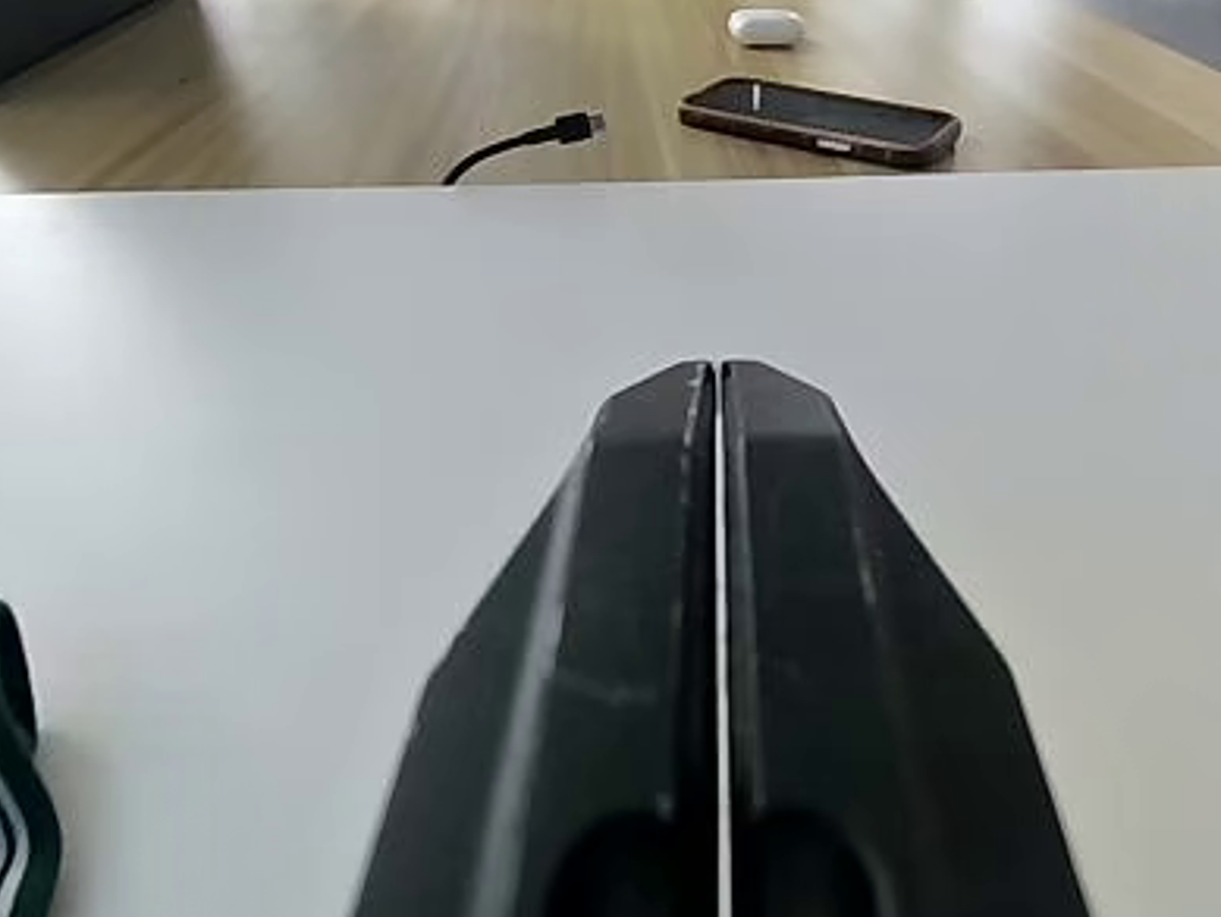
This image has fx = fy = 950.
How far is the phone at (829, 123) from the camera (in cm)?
54.0
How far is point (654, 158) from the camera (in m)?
0.492
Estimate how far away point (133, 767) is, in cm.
17.4
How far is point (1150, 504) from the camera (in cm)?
25.2
